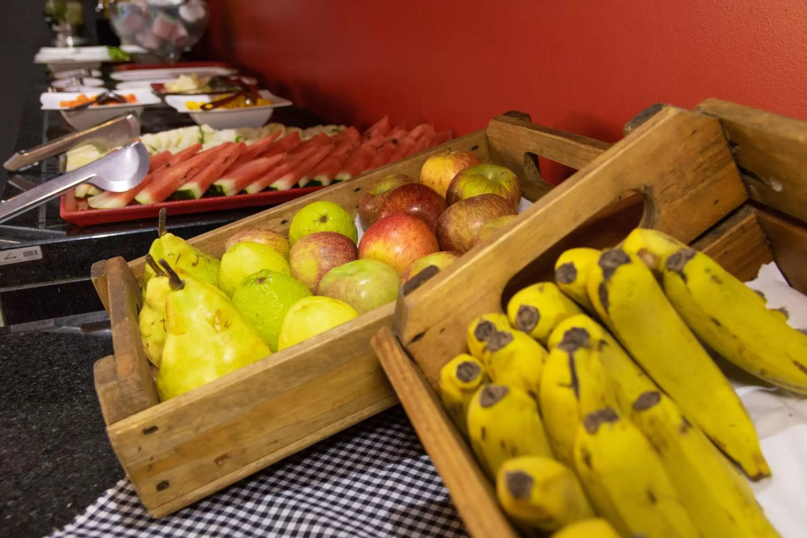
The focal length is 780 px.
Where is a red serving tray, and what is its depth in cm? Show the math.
Location: (175, 207)
Opposite edges: (61, 215), (323, 188)
Span in pixels = √((323 - 61)² + (215 - 188)²) = 263 px
Real span ≈ 34.1 cm
Distance = focal length · real span / span in pixels = 780 · 34.1 / 263 = 101.1 cm
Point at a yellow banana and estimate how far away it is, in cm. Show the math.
Location: (673, 355)
Opposite edges: (599, 260), (765, 476)
Span in pixels = √((765 - 599)² + (476 - 260)²) = 272 px
Real span ≈ 16.6 cm
Distance = focal length · real span / span in pixels = 780 · 16.6 / 272 = 47.6 cm
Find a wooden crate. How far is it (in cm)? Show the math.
Location: (282, 378)
Opposite edges: (124, 467), (560, 132)
Span in pixels = √((560 - 124)² + (467 - 132)²) = 550 px
Real span ≈ 39.1 cm
Distance = focal length · real span / span in pixels = 780 · 39.1 / 550 = 55.5 cm
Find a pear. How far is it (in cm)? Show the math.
Location: (202, 337)
Opposite edges: (200, 385), (203, 282)
Span in pixels = √((203 - 200)² + (385 - 282)²) = 103 px
Real span ≈ 7.6 cm
Distance = focal length · real span / span in pixels = 780 · 7.6 / 103 = 57.6 cm
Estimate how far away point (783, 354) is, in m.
0.498
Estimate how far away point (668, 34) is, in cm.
70.8
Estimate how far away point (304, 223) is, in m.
0.789
